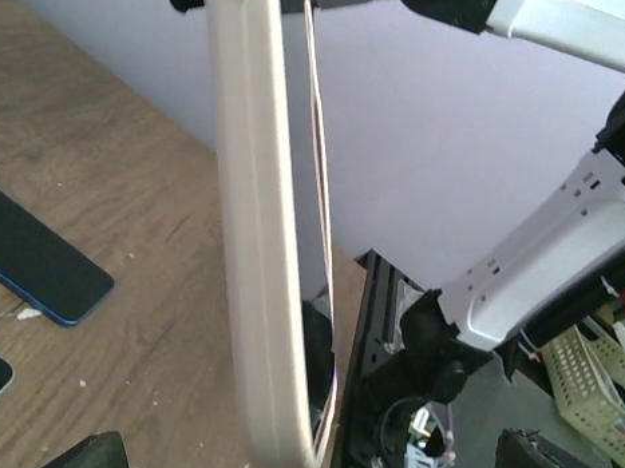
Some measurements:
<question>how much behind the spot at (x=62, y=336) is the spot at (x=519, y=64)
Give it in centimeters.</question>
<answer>29.4 centimetres</answer>
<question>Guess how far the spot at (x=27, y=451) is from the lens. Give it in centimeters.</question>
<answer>32.6 centimetres</answer>
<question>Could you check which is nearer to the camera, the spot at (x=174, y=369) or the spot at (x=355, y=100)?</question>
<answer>the spot at (x=174, y=369)</answer>
